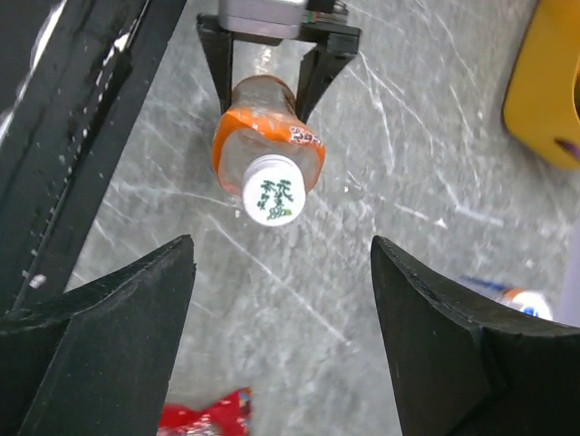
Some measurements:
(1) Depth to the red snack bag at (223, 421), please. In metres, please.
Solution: Maybe 0.41m.
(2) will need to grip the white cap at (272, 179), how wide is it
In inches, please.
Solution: Maybe 1in.
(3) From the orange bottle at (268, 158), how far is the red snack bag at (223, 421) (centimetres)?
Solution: Looks like 35cm.
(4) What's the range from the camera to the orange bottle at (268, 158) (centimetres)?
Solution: Close to 19cm.
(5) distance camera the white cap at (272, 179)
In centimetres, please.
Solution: Depth: 18cm.
